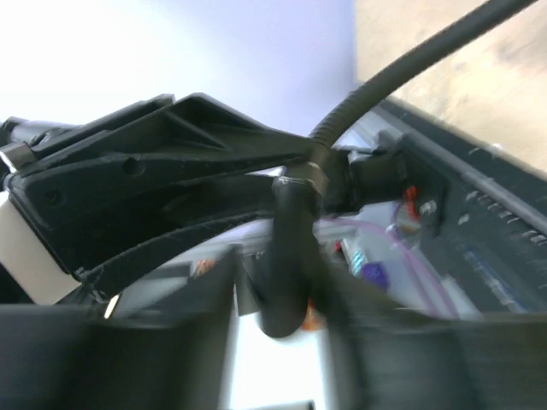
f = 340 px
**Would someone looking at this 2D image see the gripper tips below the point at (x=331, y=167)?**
Yes

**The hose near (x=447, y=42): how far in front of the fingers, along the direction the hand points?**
4.9 cm

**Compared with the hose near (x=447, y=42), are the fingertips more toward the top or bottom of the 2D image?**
Bottom

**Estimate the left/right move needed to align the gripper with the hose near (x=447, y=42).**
Right: 6.5 cm

